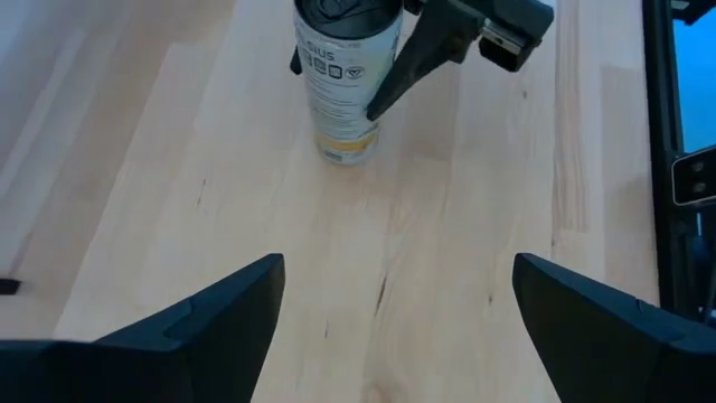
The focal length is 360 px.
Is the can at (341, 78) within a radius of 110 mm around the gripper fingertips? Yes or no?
no
